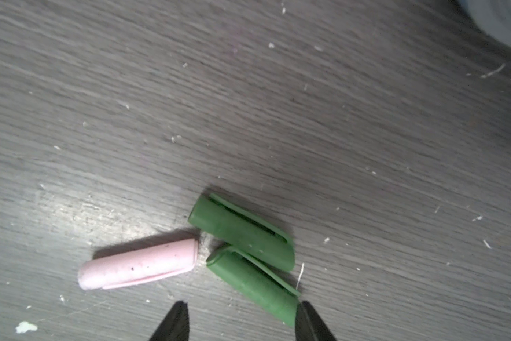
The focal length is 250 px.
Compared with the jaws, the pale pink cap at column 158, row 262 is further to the left in the image.
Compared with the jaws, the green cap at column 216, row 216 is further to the left in the image.
